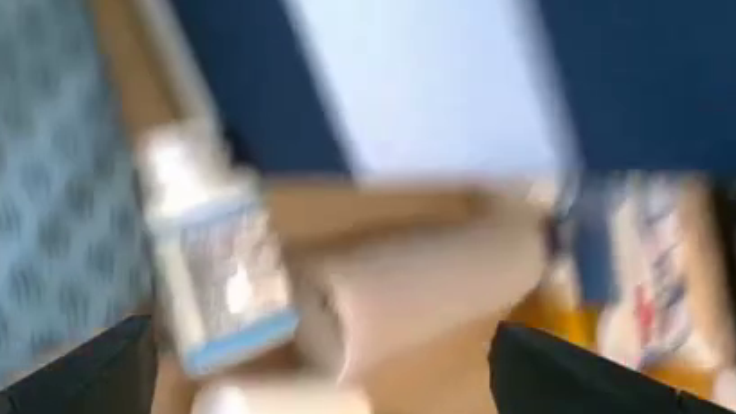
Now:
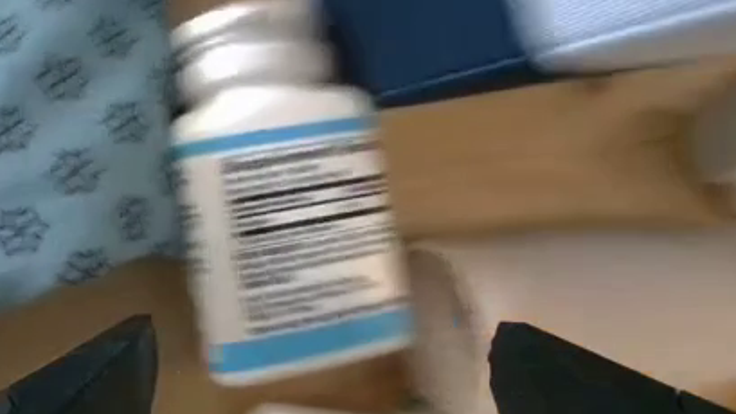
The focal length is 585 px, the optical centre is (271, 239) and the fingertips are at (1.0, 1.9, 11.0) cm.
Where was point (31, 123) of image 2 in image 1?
[67, 229]
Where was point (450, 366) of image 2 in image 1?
[322, 335]
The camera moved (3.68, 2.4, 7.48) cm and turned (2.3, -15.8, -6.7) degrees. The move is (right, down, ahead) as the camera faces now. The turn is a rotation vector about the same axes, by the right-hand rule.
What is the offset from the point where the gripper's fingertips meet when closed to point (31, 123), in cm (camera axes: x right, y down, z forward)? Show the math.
In image 1: (67, 229)
Lens distortion: small
With the camera's turn undone = (67, 229) rotated by (-2.3, 15.8, 6.7) degrees = (237, 239)
Disparity in x = 237 - 31 = 206 px
Pixels from centre = 237 - 271 = -34 px
Depth = (focal length * move right - pixels from centre * move ahead) / disparity = (585 * 3.68 - (-34) * 7.48) / 206 = (2152.8 - (-254.32)) / 206 = 2407.12 / 206 = 11.7 cm
Right of the camera = (x - centre x) * depth / focal length = (31 - 271) * 11.7 / 585 = -4.8 cm
Down from the camera = (y - centre y) * depth / focal length = (123 - 239) * 11.7 / 585 = -2.3 cm
From the fingertips = (right, down, depth) - fingertips = (-4.8, -2.3, 11.7) - (1.0, 1.9, 11.0) = (-5.8, -4.2, 0.7) cm
Would the fingertips close on that exact spot? no
